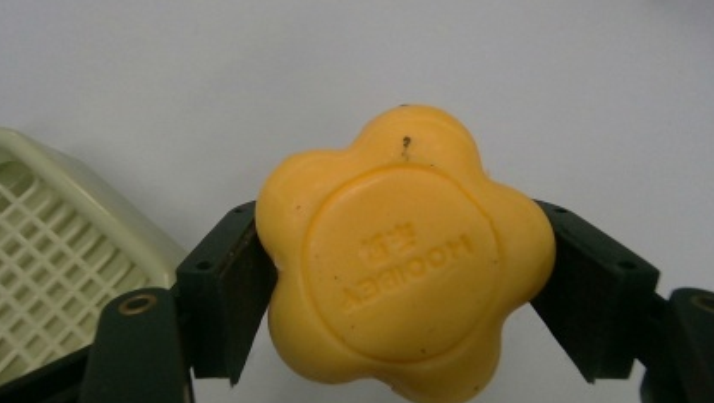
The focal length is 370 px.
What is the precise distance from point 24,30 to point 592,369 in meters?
0.30

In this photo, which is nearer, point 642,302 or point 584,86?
point 642,302

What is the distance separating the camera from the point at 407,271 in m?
0.07

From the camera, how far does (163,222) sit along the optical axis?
17.1 centimetres

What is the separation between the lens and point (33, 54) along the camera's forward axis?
202 mm

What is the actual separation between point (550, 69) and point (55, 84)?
0.26m

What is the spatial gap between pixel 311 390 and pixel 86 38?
0.22 metres

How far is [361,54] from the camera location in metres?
0.20

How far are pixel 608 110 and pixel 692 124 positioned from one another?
3.9 cm

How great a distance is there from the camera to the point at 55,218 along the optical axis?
0.506ft

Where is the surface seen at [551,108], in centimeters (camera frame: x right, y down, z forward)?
(9.6, -4.6, 18.4)

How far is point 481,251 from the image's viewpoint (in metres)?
0.07

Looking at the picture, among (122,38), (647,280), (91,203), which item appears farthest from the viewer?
(122,38)

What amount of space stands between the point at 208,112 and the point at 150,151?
0.03 m

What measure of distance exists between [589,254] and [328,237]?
5.0 centimetres

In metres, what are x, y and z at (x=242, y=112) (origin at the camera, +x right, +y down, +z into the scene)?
(-0.057, -0.045, 0.188)

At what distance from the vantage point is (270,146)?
0.594 ft

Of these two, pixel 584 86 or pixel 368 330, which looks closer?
pixel 368 330

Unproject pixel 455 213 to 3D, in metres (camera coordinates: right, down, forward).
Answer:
(0.017, 0.002, 0.064)

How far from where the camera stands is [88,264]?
148mm

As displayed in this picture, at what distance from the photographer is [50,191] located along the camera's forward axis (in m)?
0.16

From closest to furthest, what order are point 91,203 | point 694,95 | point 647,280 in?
point 647,280
point 91,203
point 694,95

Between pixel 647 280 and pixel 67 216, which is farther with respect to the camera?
pixel 67 216
